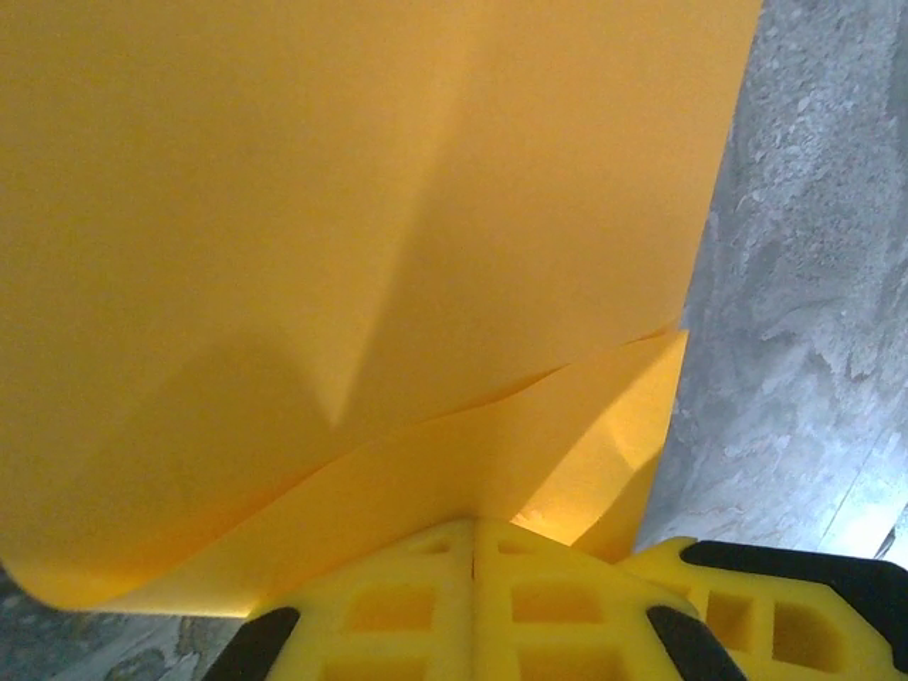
left or right the orange-yellow paper near (307,230) = left
